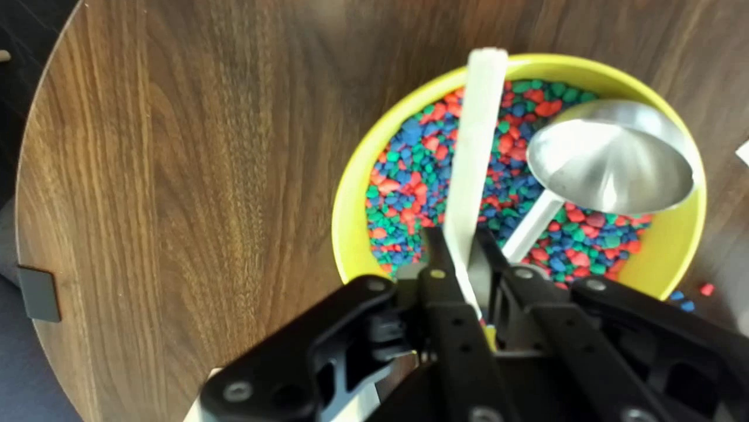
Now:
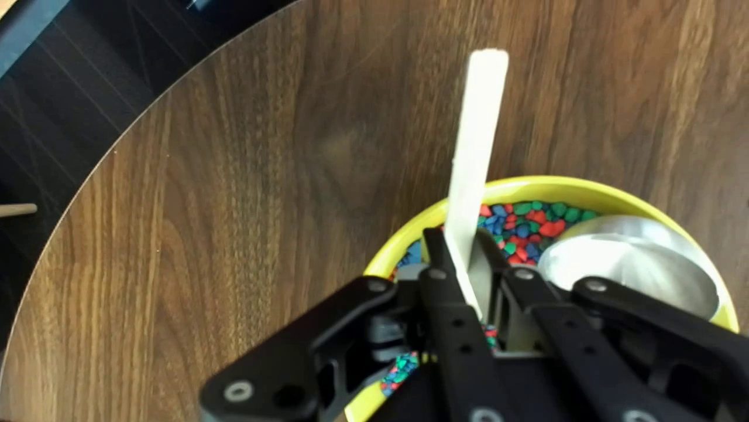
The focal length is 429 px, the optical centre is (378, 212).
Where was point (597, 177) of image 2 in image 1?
[604, 55]
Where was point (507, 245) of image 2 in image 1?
[500, 123]
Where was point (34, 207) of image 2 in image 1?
[7, 54]
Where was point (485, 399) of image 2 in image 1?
on the gripper
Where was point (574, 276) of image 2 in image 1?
[562, 158]
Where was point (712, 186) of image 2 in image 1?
[721, 66]
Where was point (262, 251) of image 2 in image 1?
[255, 120]
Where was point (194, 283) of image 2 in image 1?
[189, 149]
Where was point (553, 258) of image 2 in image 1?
[544, 141]
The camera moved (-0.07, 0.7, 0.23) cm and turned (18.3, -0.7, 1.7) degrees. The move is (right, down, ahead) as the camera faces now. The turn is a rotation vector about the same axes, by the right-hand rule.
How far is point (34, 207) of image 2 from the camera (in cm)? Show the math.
Same point in image 1: (7, 54)
Lens distortion: small
With the camera's turn undone = (7, 54) rotated by (-18.3, 0.7, -1.7) degrees = (35, 208)
Disparity in x = 35 - 34 = 1 px, too small to triangulate
Depth ≈ 122.8 cm
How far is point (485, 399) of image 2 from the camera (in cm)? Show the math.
Same point in image 1: it moves with the camera, so can't triangulate
Depth ≈ 7.3 cm
